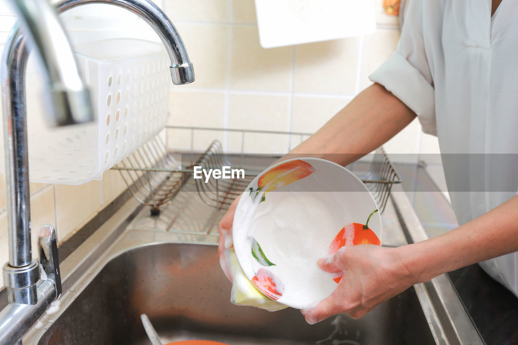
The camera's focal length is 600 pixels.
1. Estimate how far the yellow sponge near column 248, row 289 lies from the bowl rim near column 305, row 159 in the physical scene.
approx. 16.3 cm
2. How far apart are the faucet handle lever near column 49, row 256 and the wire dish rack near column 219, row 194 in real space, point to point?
approx. 46.6 cm
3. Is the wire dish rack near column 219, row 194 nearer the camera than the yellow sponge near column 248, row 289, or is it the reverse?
the yellow sponge
